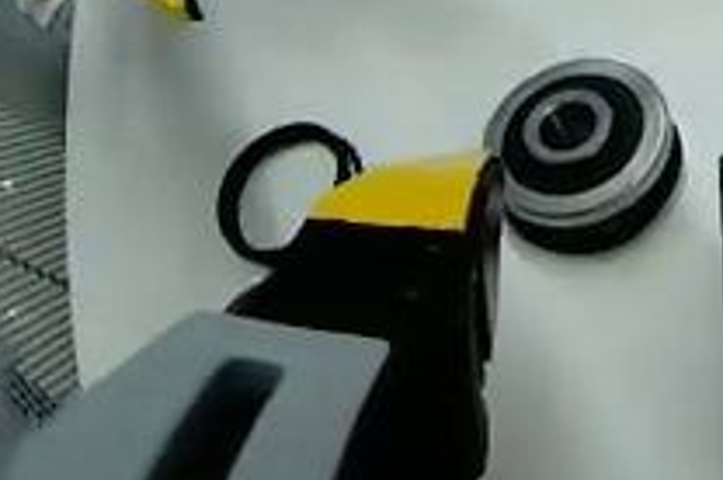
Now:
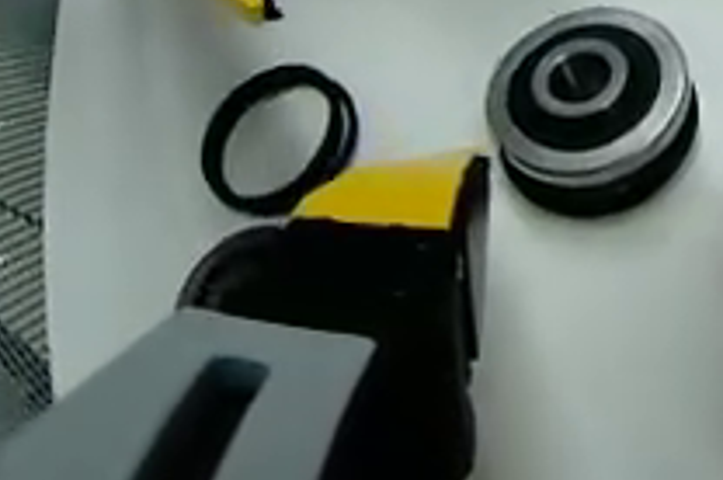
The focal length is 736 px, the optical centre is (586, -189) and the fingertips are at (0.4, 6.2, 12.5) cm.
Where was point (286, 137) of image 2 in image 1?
[298, 191]
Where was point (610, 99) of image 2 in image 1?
[596, 145]
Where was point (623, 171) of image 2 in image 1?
[612, 211]
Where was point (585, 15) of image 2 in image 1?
[571, 66]
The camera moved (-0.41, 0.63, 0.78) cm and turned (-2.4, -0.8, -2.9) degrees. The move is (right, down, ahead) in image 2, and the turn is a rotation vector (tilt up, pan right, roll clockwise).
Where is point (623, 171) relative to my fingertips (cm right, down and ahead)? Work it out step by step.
Match in image 1: (612, 211)
Lens distortion: too large to triangulate
Estimated depth ≈ 12.4 cm
Right of the camera ≈ 0.7 cm
Down from the camera ≈ 6.6 cm
Offset = (right, down, depth) - fingertips = (0.7, 6.6, 12.4) - (0.4, 6.2, 12.5) = (0.3, 0.4, -0.1) cm
Between the fingers? yes
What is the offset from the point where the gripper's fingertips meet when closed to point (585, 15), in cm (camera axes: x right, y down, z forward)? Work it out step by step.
Match in image 1: (571, 66)
Lens distortion: too large to triangulate
Estimated depth ≈ 15.4 cm
Right of the camera = (x - centre x) × depth / focal length = (585 - 586) × 15.4 / 736 = 0.0 cm
Down from the camera = (y - centre y) × depth / focal length = (15 - (-189)) × 15.4 / 736 = 4.3 cm
Offset = (right, down, depth) - fingertips = (0.0, 4.3, 15.4) - (0.4, 6.2, 12.5) = (-0.4, -1.9, 2.9) cm
Between the fingers? no
